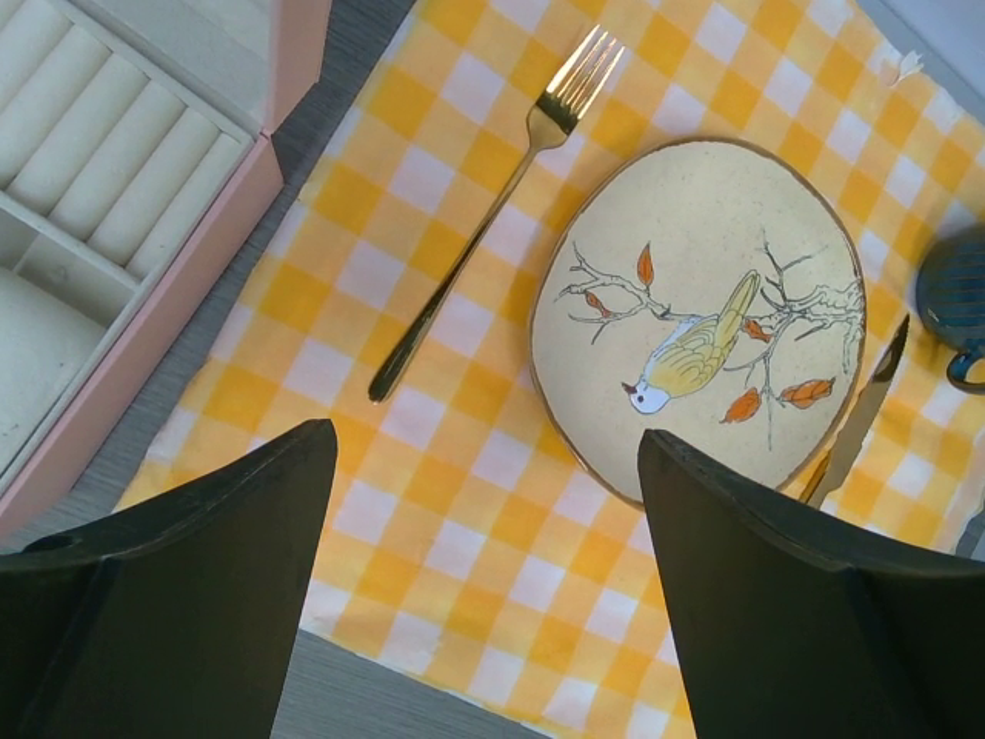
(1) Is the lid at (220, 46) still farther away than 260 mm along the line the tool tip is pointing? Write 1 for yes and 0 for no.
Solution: 0
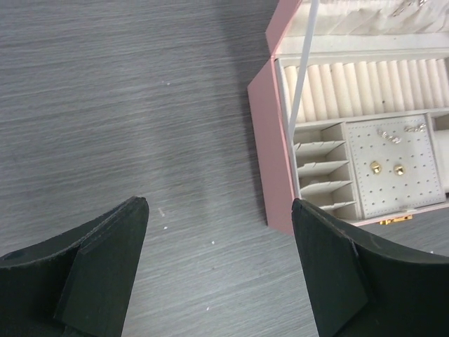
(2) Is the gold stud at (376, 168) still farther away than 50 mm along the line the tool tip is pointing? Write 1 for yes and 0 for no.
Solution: 1
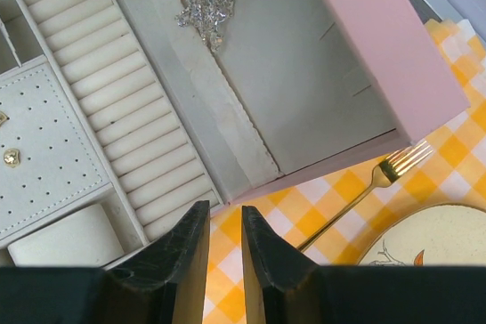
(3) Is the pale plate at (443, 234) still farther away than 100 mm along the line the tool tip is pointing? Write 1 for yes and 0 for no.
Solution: 0
